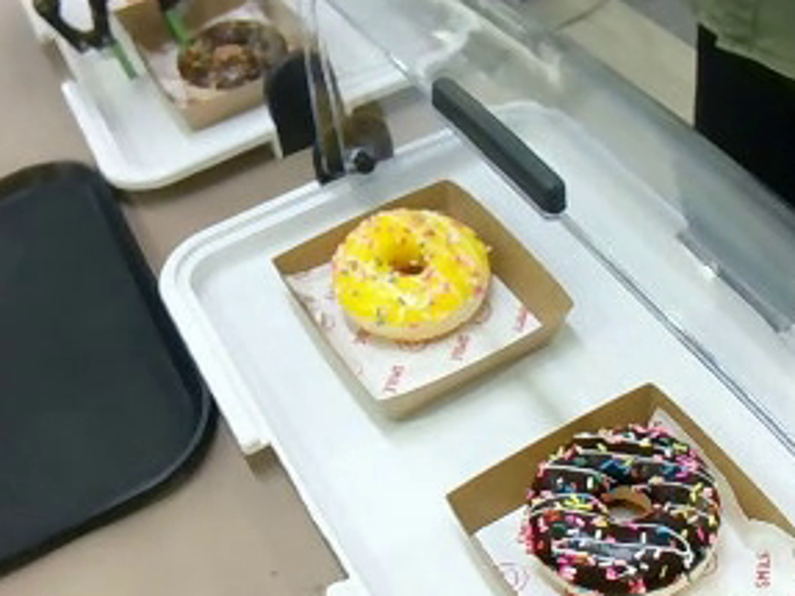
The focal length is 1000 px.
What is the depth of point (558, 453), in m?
0.488
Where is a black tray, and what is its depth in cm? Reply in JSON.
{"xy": [4, 389], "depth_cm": 60.5}
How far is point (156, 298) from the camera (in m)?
0.639
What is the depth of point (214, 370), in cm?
56.9
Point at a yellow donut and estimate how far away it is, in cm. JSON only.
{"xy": [411, 270], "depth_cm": 60.5}
